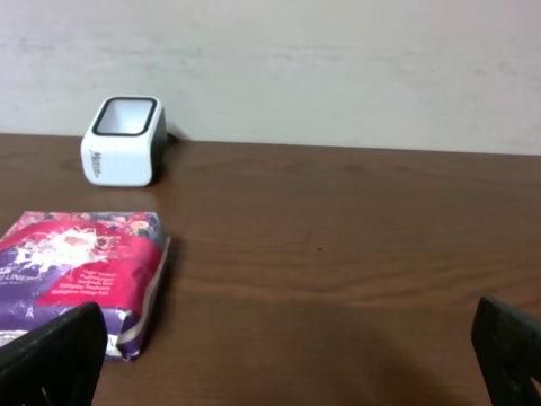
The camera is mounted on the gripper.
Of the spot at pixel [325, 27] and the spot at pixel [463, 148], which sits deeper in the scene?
the spot at pixel [463, 148]
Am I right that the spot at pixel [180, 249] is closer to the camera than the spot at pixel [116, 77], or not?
yep
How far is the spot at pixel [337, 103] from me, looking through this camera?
0.572 metres
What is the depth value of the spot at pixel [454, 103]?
0.563 metres
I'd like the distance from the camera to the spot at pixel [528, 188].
0.499 metres
